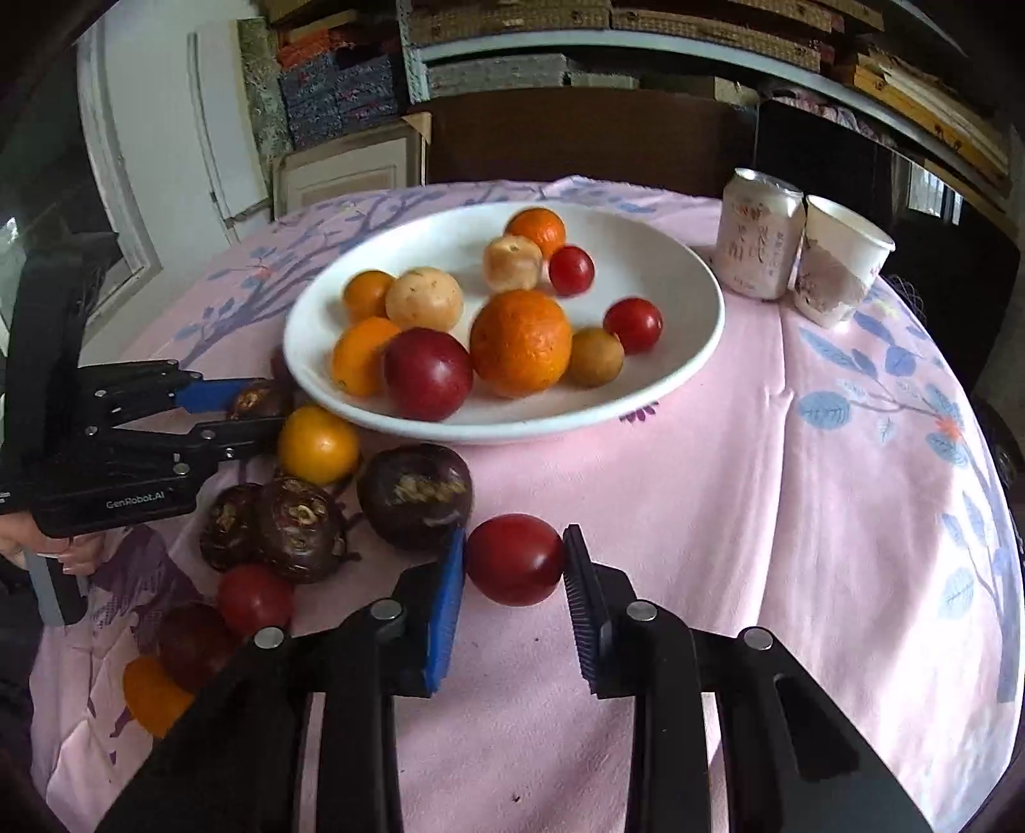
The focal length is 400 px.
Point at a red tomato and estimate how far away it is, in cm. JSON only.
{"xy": [514, 558], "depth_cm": 11.1}
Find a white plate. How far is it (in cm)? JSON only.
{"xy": [699, 321], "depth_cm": 18.3}
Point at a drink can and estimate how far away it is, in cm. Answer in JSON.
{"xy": [760, 234], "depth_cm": 20.5}
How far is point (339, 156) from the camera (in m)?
0.925
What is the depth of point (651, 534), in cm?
14.1
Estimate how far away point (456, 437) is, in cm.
13.4
